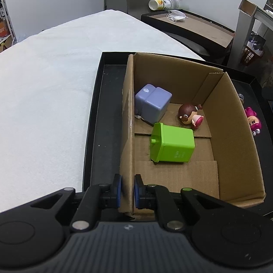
What's the camera depth reading for the lavender cube at (x=153, y=105)? A rough figure will do.
=> 0.22 m
The black tray at (x=106, y=129) from the brown-haired doll at (x=189, y=116), distance? A rough figure will do.
=> 0.13 m
How far does the camera sit from the white padded table at (x=32, y=103)? A rough figure will do.
=> 0.27 m
Is the green toy bin at (x=171, y=145) in front of the black tray at (x=106, y=129), as seen from the camera?
=> yes
Need the farther of the cardboard box at (x=236, y=134) and the spot at (x=47, y=21) from the camera.
=> the spot at (x=47, y=21)
What's the distance from my viewpoint to the spot at (x=228, y=129)? A rough figure will do.
=> 0.20 m
